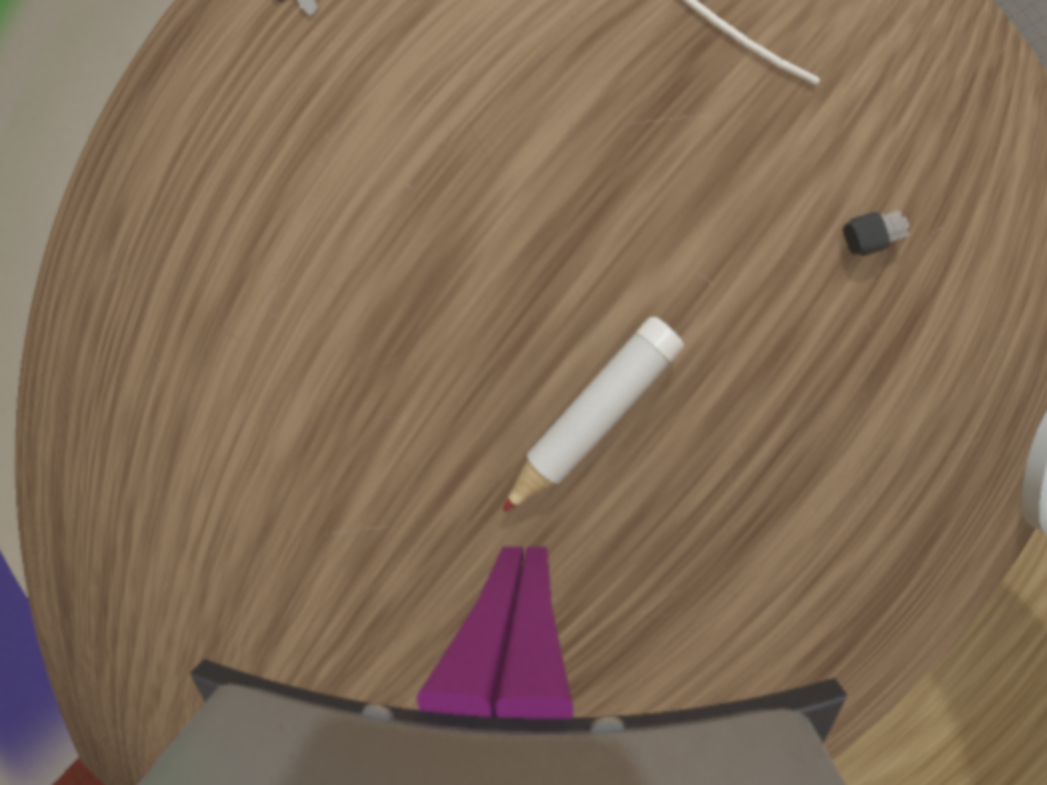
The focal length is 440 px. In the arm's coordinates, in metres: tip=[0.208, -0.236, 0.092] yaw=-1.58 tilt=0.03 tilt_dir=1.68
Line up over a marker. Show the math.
Marker: at (596, 410)
Where the gripper would land: (534, 504)
Gap right in the image ≈ 0.024 m
Gap up in the image ≈ 0.040 m
Image right, in the arm's axes = (cos(yaw), sin(yaw)) = (cos(-1.58), sin(-1.58)) = (-0.009, -1.000)
Image up, in the arm's axes = (-sin(yaw), cos(yaw)) = (1.000, -0.009)
Move = gap right × image right + gap up × image up = 0.024 × (-0.009, -1.000) + 0.040 × (1.000, -0.009) = (0.040, -0.024) m
New position = tip + move = (0.208, -0.236) + (0.040, -0.024) = (0.248, -0.260) m
Distance to move = √(0.040² + (-0.024)²) = 0.047 m
Lined up to begin with (within 0.02 m)? 0.047 ≥ 0.02, so no
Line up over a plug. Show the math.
Plug: at (874, 232)
Where the gripper would land: (534, 504)
Gap right in the image ≈ 0.140 m
Gap up in the image ≈ 0.111 m
Image right, in the arm's axes = (cos(yaw), sin(yaw)) = (cos(-1.58), sin(-1.58)) = (-0.009, -1.000)
Image up, in the arm's axes = (-sin(yaw), cos(yaw)) = (1.000, -0.009)
Move = gap right × image right + gap up × image up = 0.140 × (-0.009, -1.000) + 0.111 × (1.000, -0.009) = (0.110, -0.141) m
New position = tip + move = (0.208, -0.236) + (0.110, -0.141) = (0.318, -0.377) m
Distance to move = √(0.110² + (-0.141)²) = 0.179 m
Lined up to begin with (within 0.02 m)? 0.179 ≥ 0.02, so no
